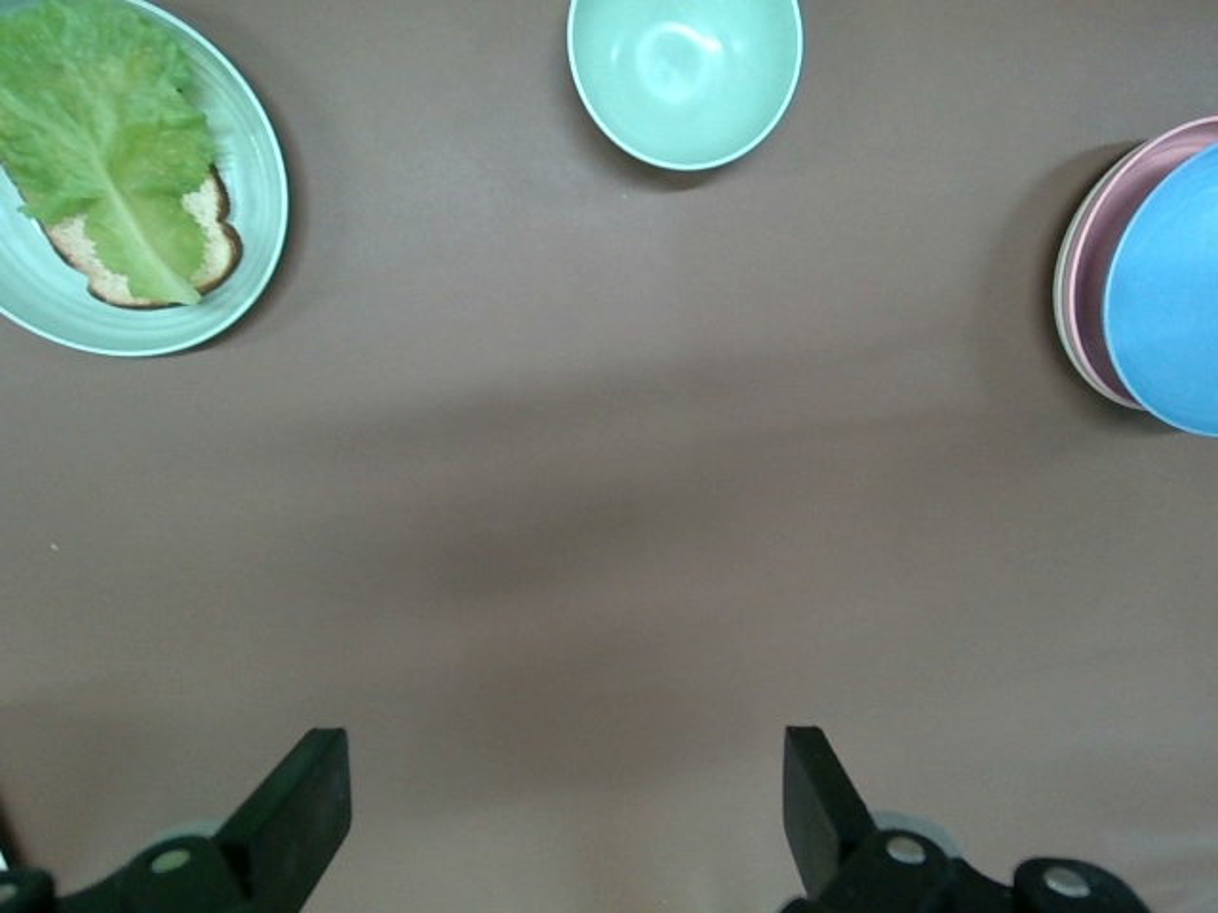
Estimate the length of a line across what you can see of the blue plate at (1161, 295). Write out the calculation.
Physical span ≈ 15.5 cm
Opposite edges: (1160, 183), (1160, 419)
Apparent span = 419 - 183 = 236 px
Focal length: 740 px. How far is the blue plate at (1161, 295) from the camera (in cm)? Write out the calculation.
Depth = focal length * physical span / apparent span = 740 * 15.5 / 236 = 48.6 cm
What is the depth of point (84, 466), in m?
0.48
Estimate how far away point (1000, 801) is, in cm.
63.8
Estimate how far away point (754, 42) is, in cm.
44.3
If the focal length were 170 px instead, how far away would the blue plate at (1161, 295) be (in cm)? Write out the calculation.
Depth = focal length * physical span / apparent span = 170 * 15.5 / 236 = 11.2 cm
